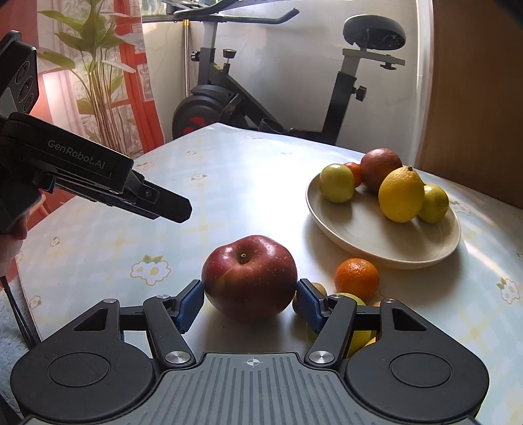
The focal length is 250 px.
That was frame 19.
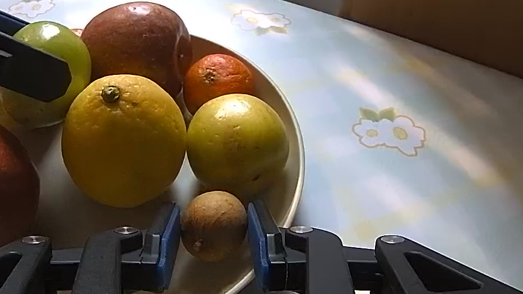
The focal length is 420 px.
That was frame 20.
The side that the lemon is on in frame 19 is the right.
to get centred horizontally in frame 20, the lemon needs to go right.
